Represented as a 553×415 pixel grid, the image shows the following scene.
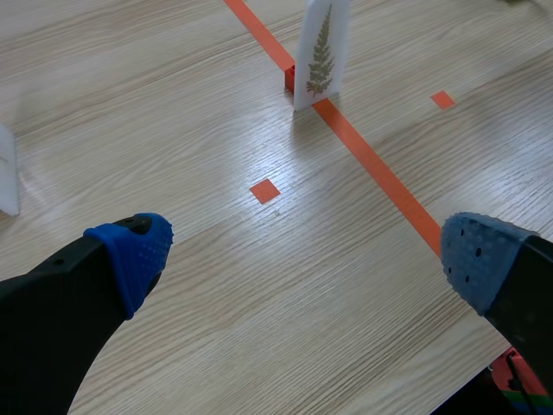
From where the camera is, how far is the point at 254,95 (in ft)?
1.105

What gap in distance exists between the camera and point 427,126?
1.067 feet

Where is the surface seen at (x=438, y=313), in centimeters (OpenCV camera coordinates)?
(12.2, 7.6, 25.8)

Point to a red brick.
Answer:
(289,79)

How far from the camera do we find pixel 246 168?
1.000 feet

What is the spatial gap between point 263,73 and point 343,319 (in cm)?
25.2

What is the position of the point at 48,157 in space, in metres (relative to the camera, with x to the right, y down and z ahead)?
(-0.209, -0.051, 0.305)

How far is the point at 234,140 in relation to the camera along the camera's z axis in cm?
31.6

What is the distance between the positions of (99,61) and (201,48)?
0.349ft

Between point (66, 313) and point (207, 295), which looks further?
point (207, 295)

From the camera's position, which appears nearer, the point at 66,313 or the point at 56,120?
the point at 66,313

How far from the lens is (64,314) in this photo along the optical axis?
72 mm

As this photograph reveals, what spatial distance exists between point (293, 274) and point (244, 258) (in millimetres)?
40

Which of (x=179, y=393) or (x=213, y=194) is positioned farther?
(x=213, y=194)

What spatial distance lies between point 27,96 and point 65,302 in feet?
1.168

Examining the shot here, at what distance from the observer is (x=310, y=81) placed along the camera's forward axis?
306 millimetres

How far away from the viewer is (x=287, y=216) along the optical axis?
0.287 metres

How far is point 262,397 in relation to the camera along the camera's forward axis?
234 mm
